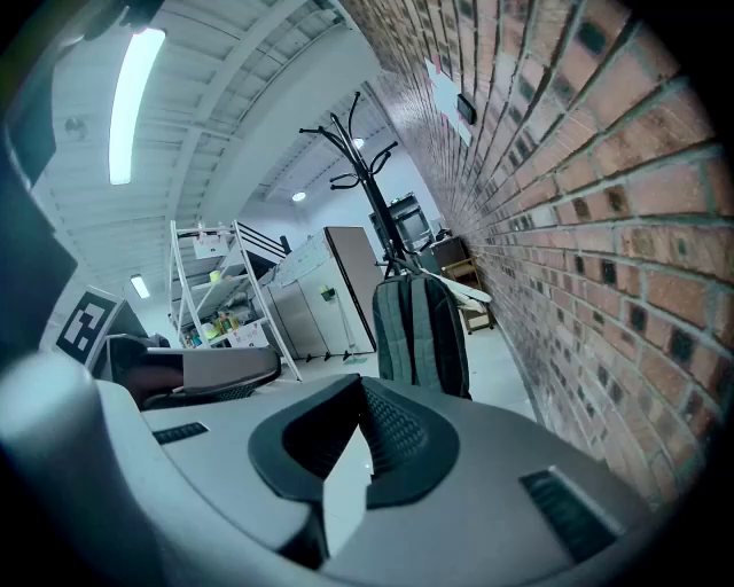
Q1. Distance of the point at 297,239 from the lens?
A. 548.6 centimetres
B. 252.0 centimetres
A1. A. 548.6 centimetres

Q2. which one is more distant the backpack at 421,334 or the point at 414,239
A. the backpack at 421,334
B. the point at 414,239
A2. B. the point at 414,239

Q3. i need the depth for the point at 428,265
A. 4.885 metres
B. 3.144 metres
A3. A. 4.885 metres

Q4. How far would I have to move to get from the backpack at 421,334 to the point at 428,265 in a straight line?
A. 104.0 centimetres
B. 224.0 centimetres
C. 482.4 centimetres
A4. C. 482.4 centimetres

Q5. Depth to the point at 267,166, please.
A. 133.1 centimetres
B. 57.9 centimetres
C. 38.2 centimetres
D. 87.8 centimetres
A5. A. 133.1 centimetres

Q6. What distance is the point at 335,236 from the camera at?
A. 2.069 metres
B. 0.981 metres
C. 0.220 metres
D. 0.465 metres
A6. A. 2.069 metres

